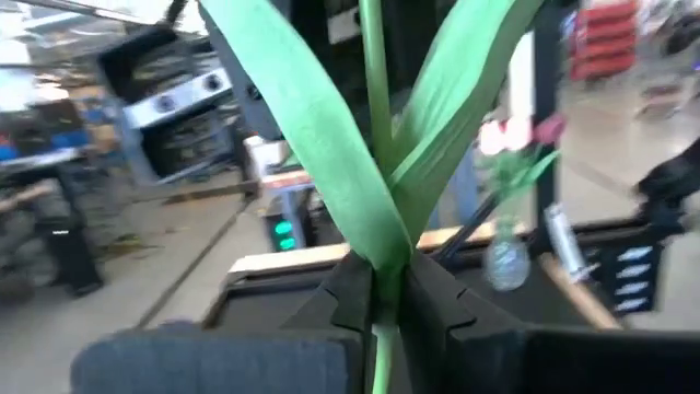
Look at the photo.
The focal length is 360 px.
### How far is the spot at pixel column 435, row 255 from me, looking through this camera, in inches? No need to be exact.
around 31 inches

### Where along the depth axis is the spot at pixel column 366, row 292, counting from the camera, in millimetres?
around 73 millimetres

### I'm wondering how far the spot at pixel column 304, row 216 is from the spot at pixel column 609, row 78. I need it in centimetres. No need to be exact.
around 541 centimetres

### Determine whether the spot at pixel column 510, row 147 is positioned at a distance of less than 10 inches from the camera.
no

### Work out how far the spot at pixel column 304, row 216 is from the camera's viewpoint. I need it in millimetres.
around 2209 millimetres

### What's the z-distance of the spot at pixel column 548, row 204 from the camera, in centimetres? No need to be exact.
around 71 centimetres

